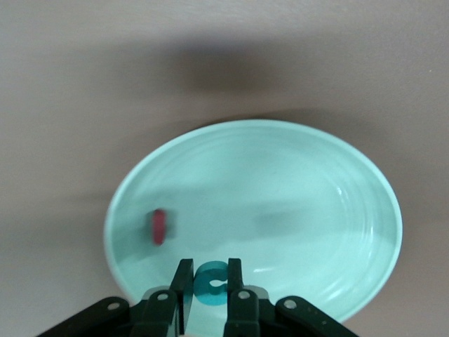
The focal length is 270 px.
**Question:** Taking the mint-green plate at (337, 176) as the reference point, is the red letter at (158, 227) to the right or to the left in the picture?
**Answer:** Left.

**Question:** in the photo, does the mint-green plate at (337, 176) have to go down or up to get to the red letter at (158, 227)?
**Answer:** Down.

**Question:** moving the gripper 7 centimeters forward: do the fingertips end up short of the red letter at (158, 227)?
**Answer:** No.

